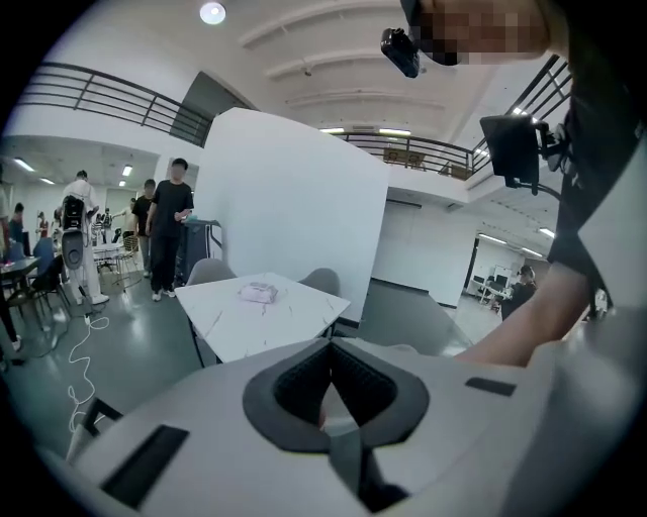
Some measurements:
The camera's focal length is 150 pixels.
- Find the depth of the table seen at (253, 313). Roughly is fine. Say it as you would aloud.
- fifty-eight centimetres
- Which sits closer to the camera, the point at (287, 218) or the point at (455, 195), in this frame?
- the point at (287, 218)
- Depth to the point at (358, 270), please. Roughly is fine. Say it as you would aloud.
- one hundred seventy-three centimetres
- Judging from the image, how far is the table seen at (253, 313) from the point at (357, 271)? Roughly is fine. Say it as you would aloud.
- one hundred thirty-four centimetres
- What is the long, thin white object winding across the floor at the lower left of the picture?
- A white cable
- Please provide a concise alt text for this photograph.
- A fisheye view of a spacious indoor hall with people, furniture and upper-level railings.
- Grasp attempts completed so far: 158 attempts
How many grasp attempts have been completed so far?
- A total of 158 grasp attempts have been completed so far.
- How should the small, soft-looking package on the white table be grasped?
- Gently, without crushing it
